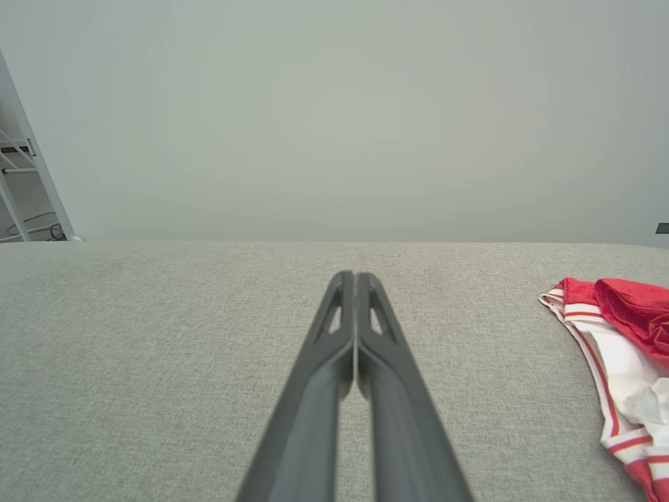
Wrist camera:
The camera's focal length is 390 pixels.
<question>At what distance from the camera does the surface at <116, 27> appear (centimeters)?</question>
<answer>The surface at <116, 27> lies at roughly 62.3 cm from the camera.</answer>
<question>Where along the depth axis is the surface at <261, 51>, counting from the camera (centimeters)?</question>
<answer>Relative to the camera, the surface at <261, 51> sits at a depth of 60.3 cm.</answer>
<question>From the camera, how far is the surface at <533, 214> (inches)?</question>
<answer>The surface at <533, 214> lies at roughly 25.9 in from the camera.</answer>
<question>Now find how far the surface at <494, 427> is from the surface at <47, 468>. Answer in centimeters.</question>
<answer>Measured point to point, the surface at <47, 468> and the surface at <494, 427> are 27.5 cm apart.</answer>
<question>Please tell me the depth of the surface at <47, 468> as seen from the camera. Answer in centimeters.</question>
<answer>The surface at <47, 468> sits 23.5 cm from the camera.</answer>
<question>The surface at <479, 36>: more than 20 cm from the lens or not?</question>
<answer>yes</answer>
